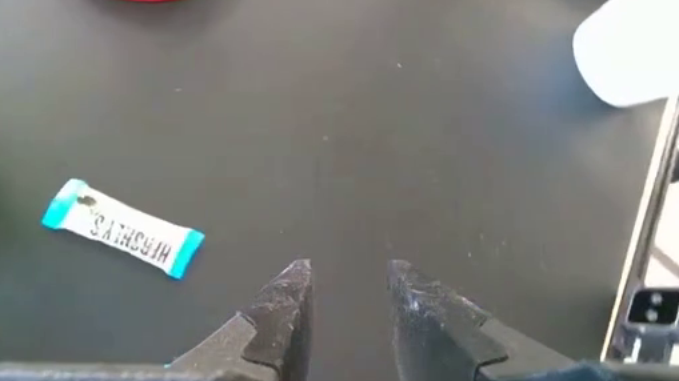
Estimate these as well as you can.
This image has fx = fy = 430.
Prompt: what depth is the spot at pixel (663, 87) at
Measure in meters. Leave out the unit.
Response: 0.468

Prompt: Measure the straight-line distance from the spot at pixel (418, 239) to the spot at pixel (59, 349). Measure in meters. Leave out the unit.
Response: 0.272

Prompt: Which is nearest the camera out of the spot at pixel (418, 239) and the spot at pixel (192, 232)?
Response: spot at pixel (192, 232)

Prompt: How far off is the spot at pixel (110, 260) from whoever took this picture, in meters? Leave out the unit.
Response: 0.274

Prompt: Distance of the spot at pixel (350, 213) from the lens, in meters? Leave out the unit.
Response: 0.351

